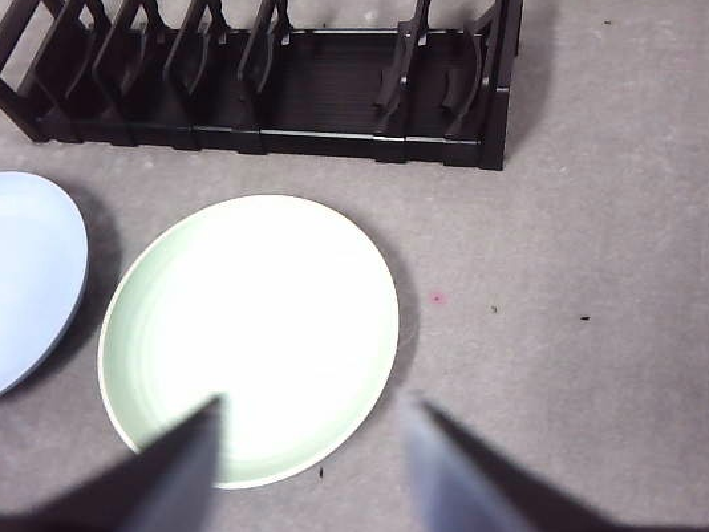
### Compute the distance along the gripper's forward axis from the finger tips to the green plate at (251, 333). (in inches) Reply in plain English.
Counting only the direction the gripper points, the green plate is ahead of the jaw tips by 10.1 inches.

### how do i move the hand so it points straight at the rack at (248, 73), left/right and up/down
(in inches) Reply in plain English.
The gripper is lined up with the rack once it moves 2.1 inches left and 2.5 inches up.

### how far forward along the gripper's axis is the rack relative to the finger tips
(in inches) Reply in plain English.
Moving straight along its axis, the tool tip reaches the level of the rack after 13.1 inches.

### Could you tell me how far to the left or right the green plate is from the fingers (inches)? Reply in plain English.
Laterally, the green plate lies away from the gripper tips by 2.0 inches left.

